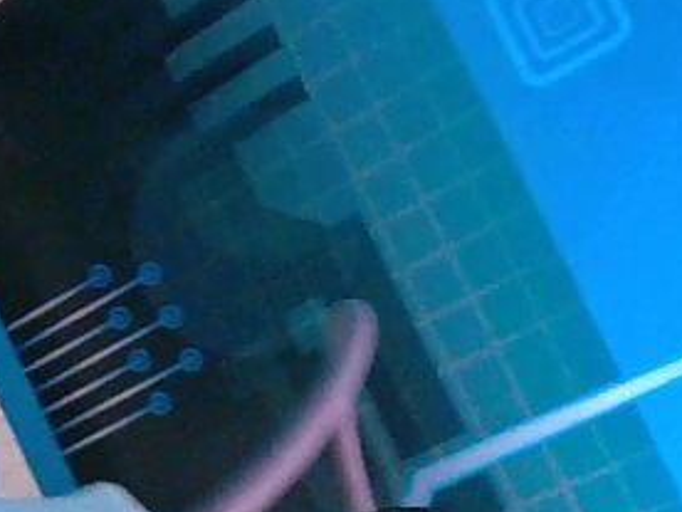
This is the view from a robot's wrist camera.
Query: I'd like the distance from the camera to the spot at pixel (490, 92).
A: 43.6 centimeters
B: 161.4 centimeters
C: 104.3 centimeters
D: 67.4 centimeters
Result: D
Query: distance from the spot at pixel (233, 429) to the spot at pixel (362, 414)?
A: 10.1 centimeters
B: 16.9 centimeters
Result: A
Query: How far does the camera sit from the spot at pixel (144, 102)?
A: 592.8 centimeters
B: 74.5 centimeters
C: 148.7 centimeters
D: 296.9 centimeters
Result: B
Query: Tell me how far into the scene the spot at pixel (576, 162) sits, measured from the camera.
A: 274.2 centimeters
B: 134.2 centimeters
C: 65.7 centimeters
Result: C
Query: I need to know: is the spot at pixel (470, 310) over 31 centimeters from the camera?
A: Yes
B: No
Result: A
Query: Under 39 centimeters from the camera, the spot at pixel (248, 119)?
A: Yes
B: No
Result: B
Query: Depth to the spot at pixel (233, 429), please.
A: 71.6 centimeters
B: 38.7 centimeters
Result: A
